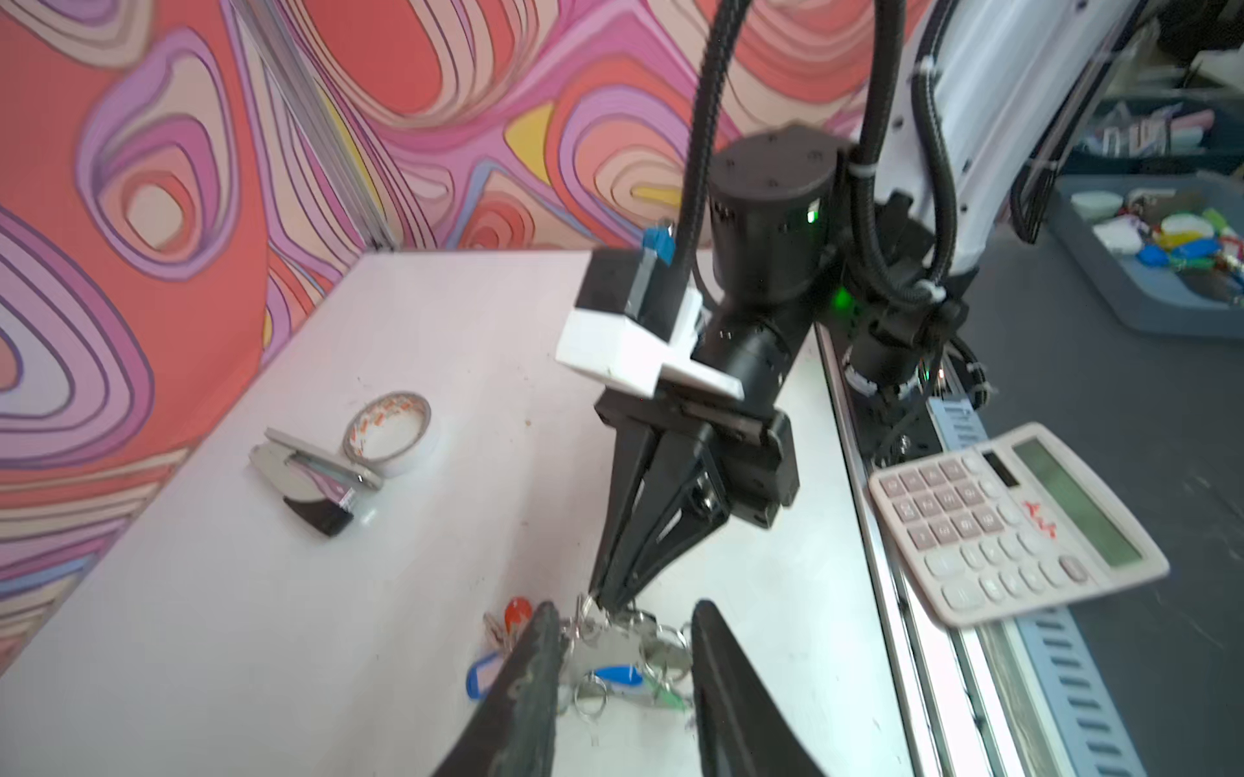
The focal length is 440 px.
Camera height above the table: 36.7 cm.
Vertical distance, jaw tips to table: 26.4 cm.
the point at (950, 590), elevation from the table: 1.6 cm.
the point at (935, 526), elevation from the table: 1.9 cm.
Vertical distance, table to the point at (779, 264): 24.3 cm.
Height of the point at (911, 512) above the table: 1.7 cm.
